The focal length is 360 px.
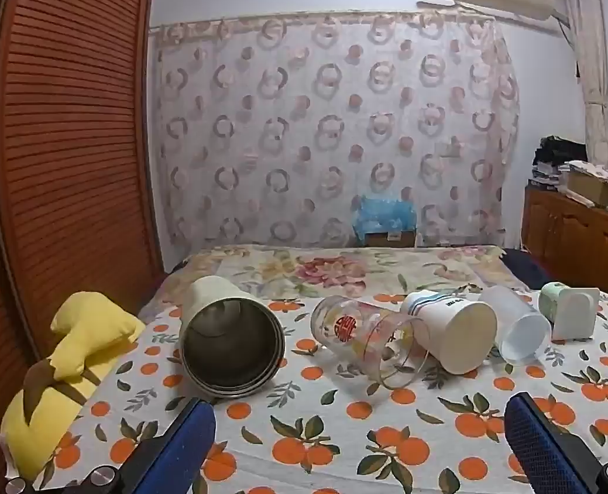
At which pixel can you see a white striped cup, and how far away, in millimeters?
(452, 330), 283 millimeters

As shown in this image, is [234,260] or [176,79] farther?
[176,79]

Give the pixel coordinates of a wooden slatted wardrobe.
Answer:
(40, 134)

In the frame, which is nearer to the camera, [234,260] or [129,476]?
[129,476]

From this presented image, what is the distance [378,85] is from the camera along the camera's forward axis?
202.5 cm

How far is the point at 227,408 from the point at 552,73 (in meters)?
2.69

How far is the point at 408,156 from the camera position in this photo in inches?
83.64

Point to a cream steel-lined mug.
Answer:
(230, 345)

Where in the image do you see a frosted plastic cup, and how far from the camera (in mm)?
(519,330), 289 mm

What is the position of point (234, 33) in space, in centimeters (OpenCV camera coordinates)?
(-48.9, -136.5, 198.2)

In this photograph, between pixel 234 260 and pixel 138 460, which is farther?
pixel 234 260

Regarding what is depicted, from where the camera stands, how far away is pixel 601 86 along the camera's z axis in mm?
1489

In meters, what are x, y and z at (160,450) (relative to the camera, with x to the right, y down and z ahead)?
(-0.038, 0.048, 0.073)

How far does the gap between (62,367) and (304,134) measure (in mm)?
1939

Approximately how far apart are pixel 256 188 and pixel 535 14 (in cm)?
224.5

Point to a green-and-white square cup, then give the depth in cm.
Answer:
(572, 312), 31.8 cm

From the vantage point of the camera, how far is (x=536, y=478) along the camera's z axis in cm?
6.4

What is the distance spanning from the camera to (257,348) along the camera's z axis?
1.076ft

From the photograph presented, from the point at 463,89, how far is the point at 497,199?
2.485 feet

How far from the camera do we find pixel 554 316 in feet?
1.08

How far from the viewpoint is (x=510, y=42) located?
1823 mm

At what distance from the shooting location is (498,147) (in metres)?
2.00

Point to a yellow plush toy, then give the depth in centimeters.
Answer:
[69, 368], 44.7 centimeters
